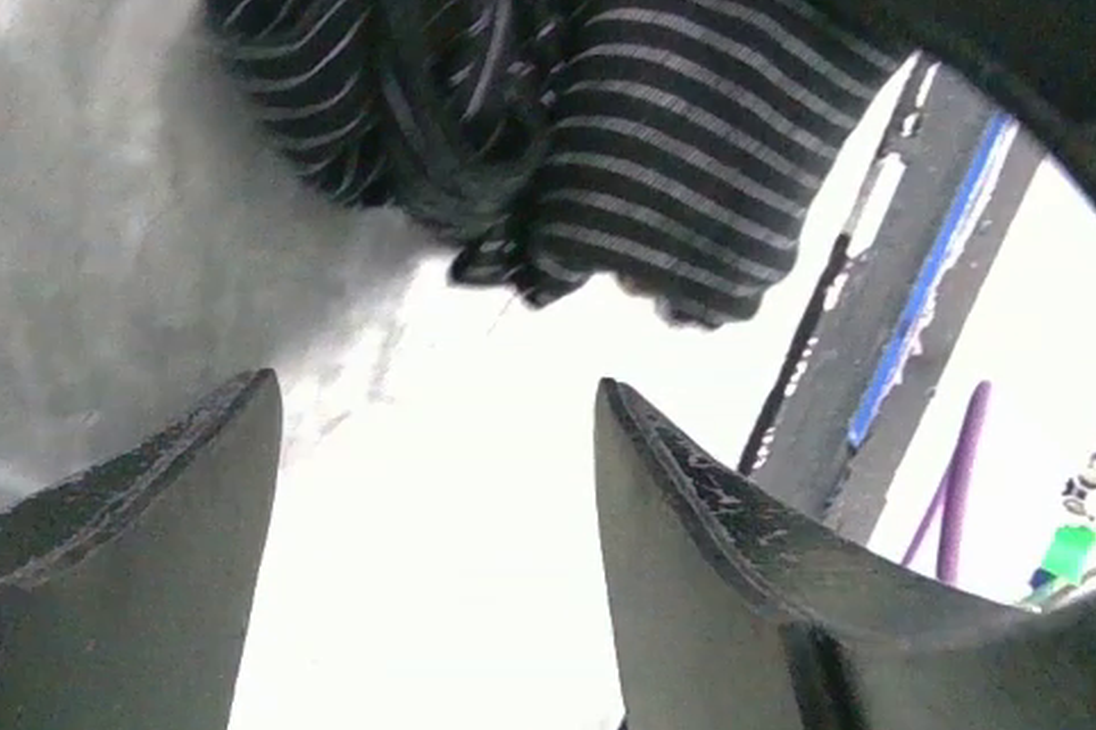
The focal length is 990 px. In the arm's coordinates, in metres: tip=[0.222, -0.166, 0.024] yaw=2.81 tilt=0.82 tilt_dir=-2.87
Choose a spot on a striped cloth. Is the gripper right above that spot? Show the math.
Striped cloth: pixel (528, 67)
Going straight down, the gripper lands at: (356, 346)
Gap right in the picture ≈ 0.017 m
Gap up in the picture ≈ 0.048 m
Picture right, in the arm's axes = (cos(yaw), sin(yaw)) = (cos(2.81), sin(2.81)) = (-0.946, 0.326)
Picture up, in the arm's axes = (-sin(yaw), cos(yaw)) = (-0.326, -0.946)
Move = gap right × picture right + gap up × picture up = 0.017 × (-0.946, 0.326) + 0.048 × (-0.326, -0.946) = (-0.032, -0.040) m
Target = tip + move = (0.222, -0.166) + (-0.032, -0.040) = (0.190, -0.206) m
Length of the move = √((-0.032)² + (-0.040)²) = 0.051 m
Lined up (within 0.02 m)? 0.051 ≥ 0.02, so no
